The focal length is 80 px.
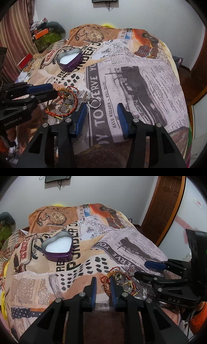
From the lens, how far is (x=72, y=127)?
0.068 meters

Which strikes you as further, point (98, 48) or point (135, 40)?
point (135, 40)

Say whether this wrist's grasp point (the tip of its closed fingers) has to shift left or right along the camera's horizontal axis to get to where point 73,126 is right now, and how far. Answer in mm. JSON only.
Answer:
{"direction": "left", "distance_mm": 28}

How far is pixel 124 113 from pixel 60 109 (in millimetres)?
103

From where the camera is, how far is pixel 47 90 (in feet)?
0.375

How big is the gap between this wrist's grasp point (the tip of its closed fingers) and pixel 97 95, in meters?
0.023

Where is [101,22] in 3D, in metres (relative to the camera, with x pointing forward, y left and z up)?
(1.061, -0.012, 1.073)

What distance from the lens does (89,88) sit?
6.17 inches

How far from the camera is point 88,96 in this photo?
0.143 m

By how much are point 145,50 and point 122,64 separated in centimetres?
27.3

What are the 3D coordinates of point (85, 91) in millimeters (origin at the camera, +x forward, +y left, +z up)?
(153, 29, -12)

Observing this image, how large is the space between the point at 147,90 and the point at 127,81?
0.051 metres

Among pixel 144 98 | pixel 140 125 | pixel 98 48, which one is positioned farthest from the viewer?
pixel 98 48

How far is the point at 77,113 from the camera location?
8.9 centimetres

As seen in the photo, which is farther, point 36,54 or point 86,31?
point 36,54

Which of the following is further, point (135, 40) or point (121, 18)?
point (121, 18)

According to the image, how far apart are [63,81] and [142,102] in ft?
0.562

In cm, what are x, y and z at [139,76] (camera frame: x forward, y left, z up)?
(18.6, -10.0, 2.2)

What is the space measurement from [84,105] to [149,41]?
0.583 meters

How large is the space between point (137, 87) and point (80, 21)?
5.172 ft

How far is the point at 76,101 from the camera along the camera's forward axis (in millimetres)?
131

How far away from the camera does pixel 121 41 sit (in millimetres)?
348

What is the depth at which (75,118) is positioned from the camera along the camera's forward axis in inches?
3.17

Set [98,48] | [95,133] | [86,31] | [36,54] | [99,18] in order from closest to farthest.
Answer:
[95,133] < [98,48] < [86,31] < [36,54] < [99,18]

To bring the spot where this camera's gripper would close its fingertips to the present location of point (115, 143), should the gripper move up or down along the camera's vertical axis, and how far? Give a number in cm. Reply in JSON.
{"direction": "down", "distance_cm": 3.2}

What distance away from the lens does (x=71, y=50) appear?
274mm

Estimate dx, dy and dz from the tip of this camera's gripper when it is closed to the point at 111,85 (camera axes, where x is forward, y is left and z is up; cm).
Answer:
(3.1, -2.0, 3.6)
